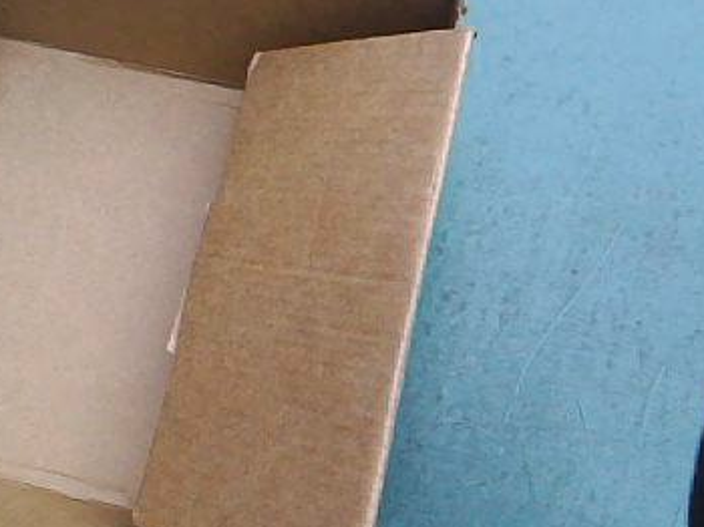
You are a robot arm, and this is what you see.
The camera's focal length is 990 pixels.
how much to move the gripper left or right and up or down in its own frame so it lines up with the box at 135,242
left by 7.4 centimetres; down by 9.0 centimetres
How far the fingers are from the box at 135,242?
about 30.6 centimetres
